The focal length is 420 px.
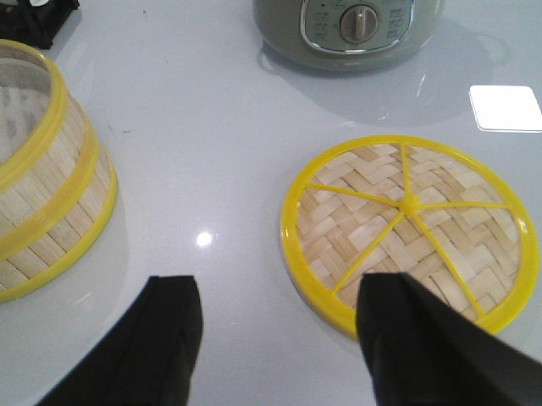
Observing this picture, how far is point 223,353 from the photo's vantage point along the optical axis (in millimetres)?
332

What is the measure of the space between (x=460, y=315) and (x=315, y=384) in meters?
0.258

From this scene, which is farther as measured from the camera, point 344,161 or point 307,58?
point 307,58

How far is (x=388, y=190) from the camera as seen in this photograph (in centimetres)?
37.5

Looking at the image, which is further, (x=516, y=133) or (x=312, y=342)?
(x=516, y=133)

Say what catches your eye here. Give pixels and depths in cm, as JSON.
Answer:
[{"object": "woven-bamboo lid", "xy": [407, 227], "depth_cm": 34.9}]

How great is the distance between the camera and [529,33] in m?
0.567

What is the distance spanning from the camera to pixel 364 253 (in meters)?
0.342

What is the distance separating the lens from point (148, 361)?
0.257ft

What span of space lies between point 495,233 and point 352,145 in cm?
15.4

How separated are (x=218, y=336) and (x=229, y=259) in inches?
2.76

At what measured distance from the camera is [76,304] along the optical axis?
1.194ft

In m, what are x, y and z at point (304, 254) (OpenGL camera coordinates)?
(0.031, -0.052, -0.356)

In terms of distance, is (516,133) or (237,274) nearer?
(237,274)

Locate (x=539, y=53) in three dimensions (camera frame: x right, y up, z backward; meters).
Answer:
(0.348, 0.179, -0.539)

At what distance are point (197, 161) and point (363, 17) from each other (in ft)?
0.765

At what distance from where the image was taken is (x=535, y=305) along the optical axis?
34.3 cm

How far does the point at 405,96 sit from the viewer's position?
0.505 m
